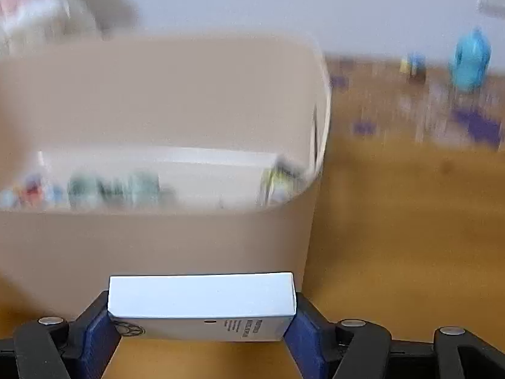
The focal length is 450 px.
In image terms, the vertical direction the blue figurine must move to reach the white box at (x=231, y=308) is down.
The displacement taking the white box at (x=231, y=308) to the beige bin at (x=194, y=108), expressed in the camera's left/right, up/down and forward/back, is 2 centimeters left, 11 centimeters up and 26 centimeters forward.
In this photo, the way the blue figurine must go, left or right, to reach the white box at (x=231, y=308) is left.
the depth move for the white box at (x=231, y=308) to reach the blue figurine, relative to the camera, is farther
